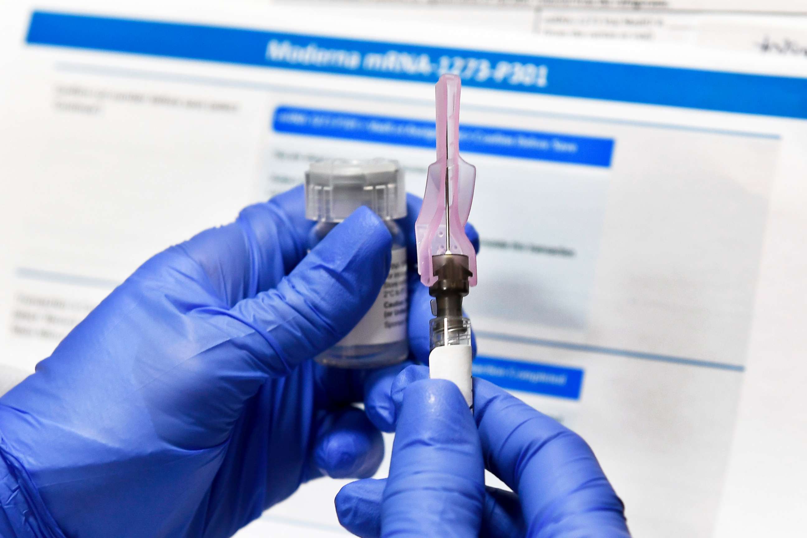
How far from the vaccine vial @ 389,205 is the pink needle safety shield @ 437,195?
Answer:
around 1.8 centimeters
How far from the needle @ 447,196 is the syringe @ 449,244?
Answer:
around 1.0 centimeters
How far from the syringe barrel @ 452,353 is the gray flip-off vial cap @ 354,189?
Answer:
around 4.4 centimeters
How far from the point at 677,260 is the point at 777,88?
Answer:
around 5.5 centimeters
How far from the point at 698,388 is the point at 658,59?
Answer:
around 9.3 centimeters
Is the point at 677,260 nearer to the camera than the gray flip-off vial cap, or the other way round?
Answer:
the gray flip-off vial cap
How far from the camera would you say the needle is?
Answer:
around 17.2 centimeters
